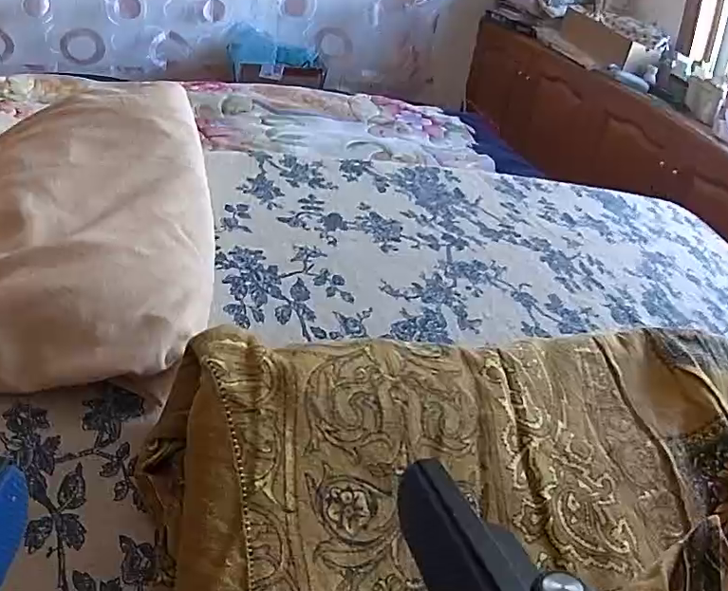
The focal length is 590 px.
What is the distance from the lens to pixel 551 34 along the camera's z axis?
6.327ft

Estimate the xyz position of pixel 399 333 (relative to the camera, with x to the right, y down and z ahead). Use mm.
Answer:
(18, 18, 292)

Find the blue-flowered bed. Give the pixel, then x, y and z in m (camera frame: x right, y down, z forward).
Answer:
[464, 243], at (0.068, -0.034, 0.388)

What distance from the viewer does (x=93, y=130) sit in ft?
1.039

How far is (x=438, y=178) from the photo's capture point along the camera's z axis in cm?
46.7

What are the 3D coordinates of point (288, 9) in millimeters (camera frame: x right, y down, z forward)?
(-221, -1025, 1929)

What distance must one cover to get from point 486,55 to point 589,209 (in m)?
1.945

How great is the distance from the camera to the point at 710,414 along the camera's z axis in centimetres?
26.3

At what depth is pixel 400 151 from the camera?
4.236 feet

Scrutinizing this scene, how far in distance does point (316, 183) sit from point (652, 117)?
1.552 m

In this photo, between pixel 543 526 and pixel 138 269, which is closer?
pixel 543 526

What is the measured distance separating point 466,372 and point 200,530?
125 mm

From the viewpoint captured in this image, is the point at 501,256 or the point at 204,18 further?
the point at 204,18

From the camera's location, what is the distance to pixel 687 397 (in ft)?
0.900

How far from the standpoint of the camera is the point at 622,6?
6.428ft

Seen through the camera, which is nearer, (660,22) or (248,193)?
(248,193)

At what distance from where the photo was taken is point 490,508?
0.195 meters

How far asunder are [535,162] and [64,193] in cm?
199.1
